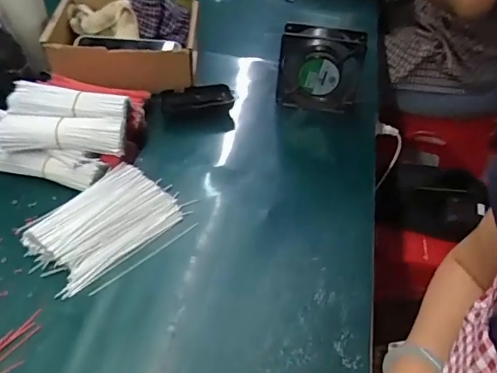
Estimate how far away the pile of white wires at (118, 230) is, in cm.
51.9
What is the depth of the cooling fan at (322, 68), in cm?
68.2
